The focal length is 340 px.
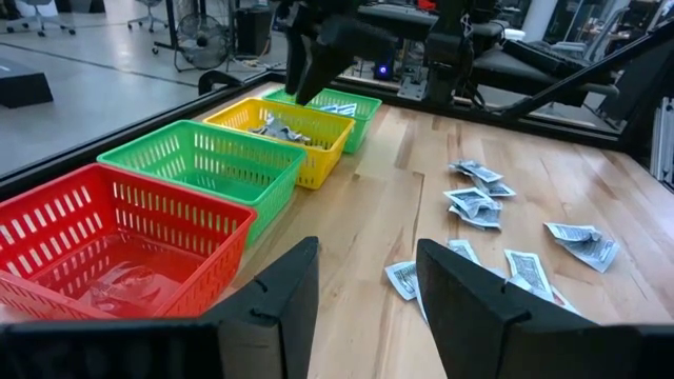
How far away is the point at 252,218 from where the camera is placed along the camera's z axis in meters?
0.25

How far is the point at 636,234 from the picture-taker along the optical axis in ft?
1.32

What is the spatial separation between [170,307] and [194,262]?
0.10 meters

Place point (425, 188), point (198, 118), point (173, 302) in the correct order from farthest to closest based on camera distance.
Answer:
point (198, 118)
point (425, 188)
point (173, 302)

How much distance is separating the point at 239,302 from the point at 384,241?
276mm

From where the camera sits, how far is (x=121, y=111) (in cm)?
267.6

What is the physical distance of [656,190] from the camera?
0.52 meters

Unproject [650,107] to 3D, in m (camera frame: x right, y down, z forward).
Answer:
(0.565, -0.154, 0.614)

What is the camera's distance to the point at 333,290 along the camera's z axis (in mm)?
272

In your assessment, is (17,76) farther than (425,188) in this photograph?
Yes

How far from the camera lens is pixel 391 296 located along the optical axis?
27.3 centimetres

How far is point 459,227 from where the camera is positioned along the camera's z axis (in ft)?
1.20

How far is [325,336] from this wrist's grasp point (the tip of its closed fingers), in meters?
0.15

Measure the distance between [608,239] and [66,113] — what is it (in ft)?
10.68

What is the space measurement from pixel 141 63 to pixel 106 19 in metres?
2.40

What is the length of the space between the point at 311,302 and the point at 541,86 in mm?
1063

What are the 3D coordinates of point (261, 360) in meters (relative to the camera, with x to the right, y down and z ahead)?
(-0.011, 0.025, 0.050)

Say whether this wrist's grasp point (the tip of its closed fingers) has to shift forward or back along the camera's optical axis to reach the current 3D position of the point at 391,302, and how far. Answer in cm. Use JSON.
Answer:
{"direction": "forward", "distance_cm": 15.7}

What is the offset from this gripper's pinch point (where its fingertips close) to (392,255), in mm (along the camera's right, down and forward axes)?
(38, 39, 204)

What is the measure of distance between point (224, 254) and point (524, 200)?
0.38 metres

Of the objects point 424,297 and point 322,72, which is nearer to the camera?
point 424,297

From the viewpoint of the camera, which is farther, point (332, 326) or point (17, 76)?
point (17, 76)

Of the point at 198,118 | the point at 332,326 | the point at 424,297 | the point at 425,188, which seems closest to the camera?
the point at 424,297

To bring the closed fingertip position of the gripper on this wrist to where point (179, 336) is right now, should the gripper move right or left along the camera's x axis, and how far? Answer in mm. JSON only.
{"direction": "left", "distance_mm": 27}

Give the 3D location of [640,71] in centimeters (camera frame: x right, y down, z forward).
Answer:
(64.4, -26.1, 72.3)

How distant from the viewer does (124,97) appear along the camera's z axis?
2.91 m

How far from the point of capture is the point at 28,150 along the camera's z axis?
2.05m
